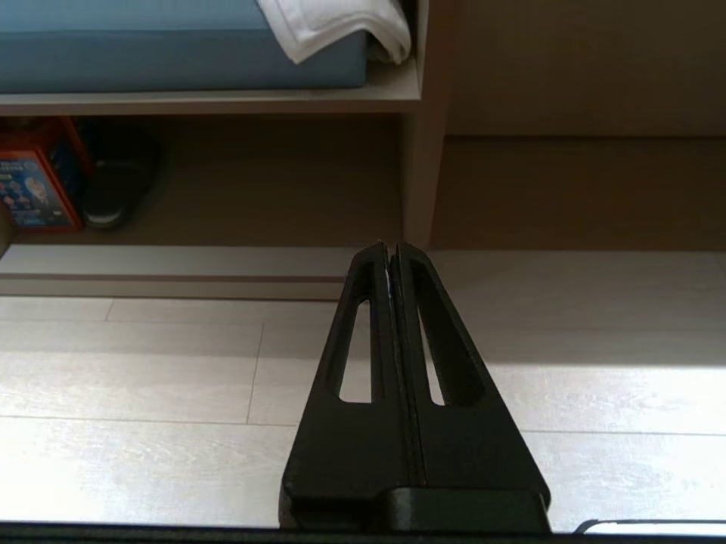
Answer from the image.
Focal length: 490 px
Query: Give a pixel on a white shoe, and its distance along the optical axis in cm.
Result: Not in view
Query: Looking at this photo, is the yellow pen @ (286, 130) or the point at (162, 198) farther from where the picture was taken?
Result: Not in this picture
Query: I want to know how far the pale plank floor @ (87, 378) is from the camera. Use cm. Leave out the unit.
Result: 84.3
